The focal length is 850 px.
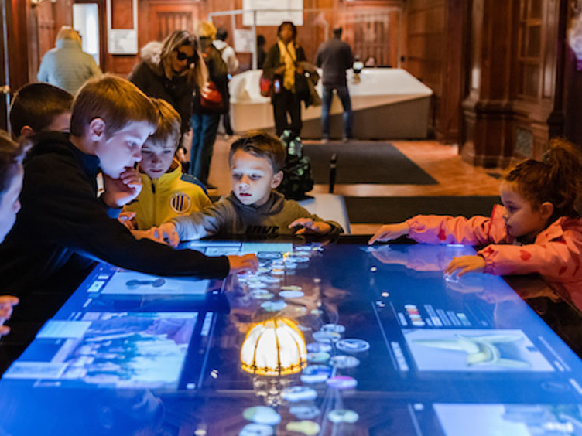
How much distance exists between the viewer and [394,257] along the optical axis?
93.8 inches

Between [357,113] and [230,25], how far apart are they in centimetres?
376

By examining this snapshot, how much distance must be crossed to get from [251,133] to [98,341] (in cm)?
140

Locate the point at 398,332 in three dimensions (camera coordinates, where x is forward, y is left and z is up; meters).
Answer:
(1.68, -0.21, -0.23)

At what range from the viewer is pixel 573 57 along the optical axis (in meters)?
7.91

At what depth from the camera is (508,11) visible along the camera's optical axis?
9.62m

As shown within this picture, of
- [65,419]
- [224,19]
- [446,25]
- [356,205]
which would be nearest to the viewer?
[65,419]

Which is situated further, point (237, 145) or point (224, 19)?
point (224, 19)

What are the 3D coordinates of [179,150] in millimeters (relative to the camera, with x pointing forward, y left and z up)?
(5562, 736, 446)

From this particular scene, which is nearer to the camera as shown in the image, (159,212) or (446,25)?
(159,212)

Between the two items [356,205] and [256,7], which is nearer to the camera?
[356,205]

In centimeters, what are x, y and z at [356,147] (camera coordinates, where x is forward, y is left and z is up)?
(1202, -92, 100)

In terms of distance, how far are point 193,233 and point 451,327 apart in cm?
114

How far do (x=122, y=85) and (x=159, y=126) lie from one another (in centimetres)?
75

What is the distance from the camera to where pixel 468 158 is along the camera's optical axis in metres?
10.3

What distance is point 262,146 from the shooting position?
109 inches

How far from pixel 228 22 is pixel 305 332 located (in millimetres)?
14437

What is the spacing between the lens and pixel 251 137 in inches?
111

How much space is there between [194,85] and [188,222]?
395 cm

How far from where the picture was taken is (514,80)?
9.61 m

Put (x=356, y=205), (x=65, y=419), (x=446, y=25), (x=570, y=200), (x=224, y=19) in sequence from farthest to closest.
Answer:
1. (x=224, y=19)
2. (x=446, y=25)
3. (x=356, y=205)
4. (x=570, y=200)
5. (x=65, y=419)

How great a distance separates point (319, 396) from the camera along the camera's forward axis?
1357 millimetres

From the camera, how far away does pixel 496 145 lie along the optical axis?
32.2 feet
